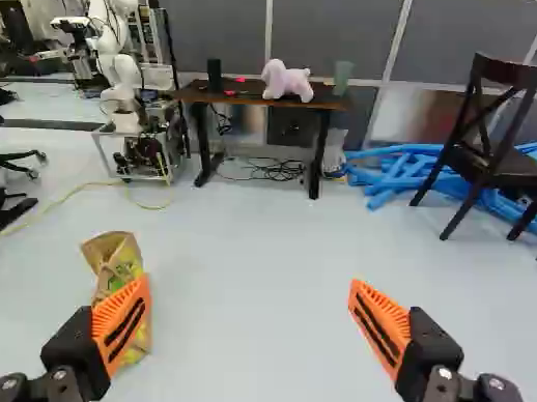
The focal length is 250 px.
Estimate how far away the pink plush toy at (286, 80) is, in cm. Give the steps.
Real span ≈ 26.2 cm
Edge pixels: (261, 78), (307, 82)
Span in pixels = sqrt((307 - 261)^2 + (82 - 78)^2) = 46 px
Depth = focal length * real span / span in pixels = 250 * 26.2 / 46 = 142.4 cm
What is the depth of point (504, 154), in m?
1.142
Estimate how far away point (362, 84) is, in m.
1.777
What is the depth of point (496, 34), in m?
1.475
